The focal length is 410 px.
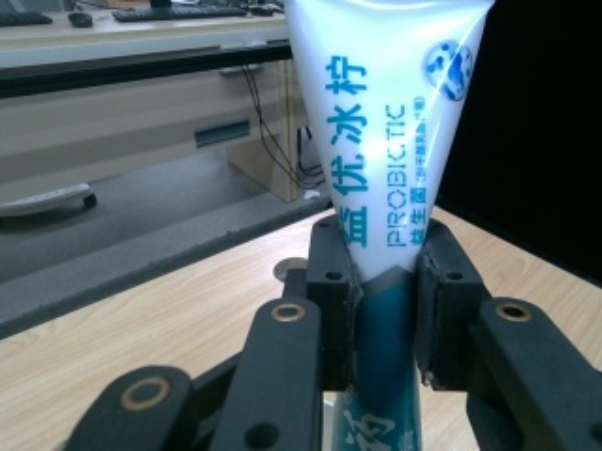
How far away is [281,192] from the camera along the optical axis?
71.35 inches

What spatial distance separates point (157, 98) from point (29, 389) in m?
1.111

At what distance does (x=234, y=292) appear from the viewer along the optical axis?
449 millimetres

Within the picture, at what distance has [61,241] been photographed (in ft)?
5.168

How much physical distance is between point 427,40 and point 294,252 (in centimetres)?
43.8

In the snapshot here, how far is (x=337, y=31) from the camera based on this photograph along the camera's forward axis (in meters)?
0.077

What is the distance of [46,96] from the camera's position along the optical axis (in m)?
1.145

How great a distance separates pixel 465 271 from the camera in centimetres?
7.8

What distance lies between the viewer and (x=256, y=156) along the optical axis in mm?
1849

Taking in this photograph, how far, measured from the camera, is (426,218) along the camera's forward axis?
8.7cm

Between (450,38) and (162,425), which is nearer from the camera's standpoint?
(162,425)

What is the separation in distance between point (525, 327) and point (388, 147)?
1.65 inches

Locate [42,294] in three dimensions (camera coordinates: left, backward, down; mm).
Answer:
(801, -1336, 214)

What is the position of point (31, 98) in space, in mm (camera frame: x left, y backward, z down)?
(705, -1128, -334)

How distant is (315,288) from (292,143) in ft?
5.331

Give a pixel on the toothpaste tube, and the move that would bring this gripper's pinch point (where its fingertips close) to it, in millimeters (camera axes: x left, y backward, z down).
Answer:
[388,139], offset (2, 31, -25)

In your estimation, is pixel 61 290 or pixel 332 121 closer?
pixel 332 121

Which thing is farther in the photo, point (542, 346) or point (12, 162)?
point (12, 162)
